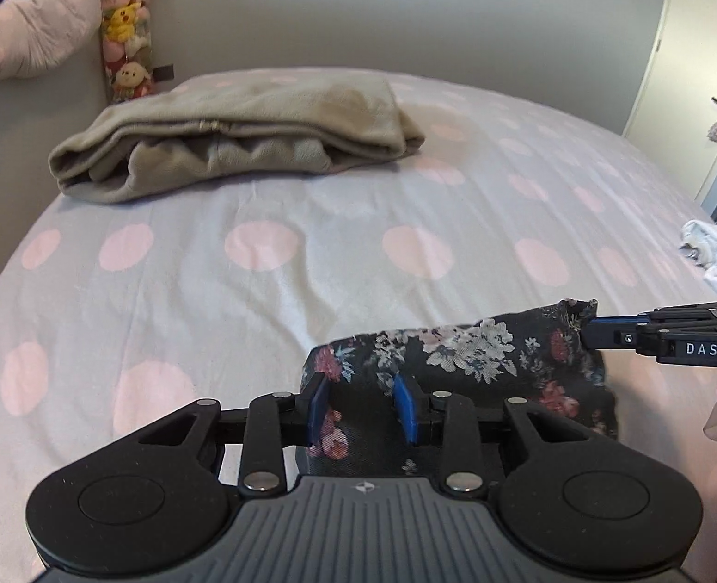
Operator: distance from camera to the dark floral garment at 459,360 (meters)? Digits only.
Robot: 0.170
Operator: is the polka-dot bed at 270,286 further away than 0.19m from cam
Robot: yep
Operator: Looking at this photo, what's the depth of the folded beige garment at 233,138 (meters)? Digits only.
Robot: 0.358
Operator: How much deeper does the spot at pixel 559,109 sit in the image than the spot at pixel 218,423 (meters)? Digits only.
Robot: 1.564
